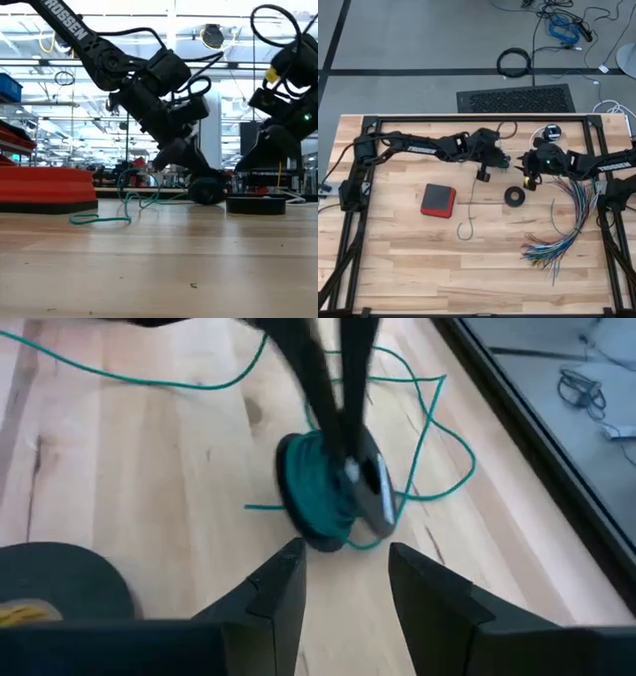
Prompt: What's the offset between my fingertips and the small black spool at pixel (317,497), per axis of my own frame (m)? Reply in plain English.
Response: The fingertips need to go 0.012 m left, 0.001 m up and 0.054 m forward.

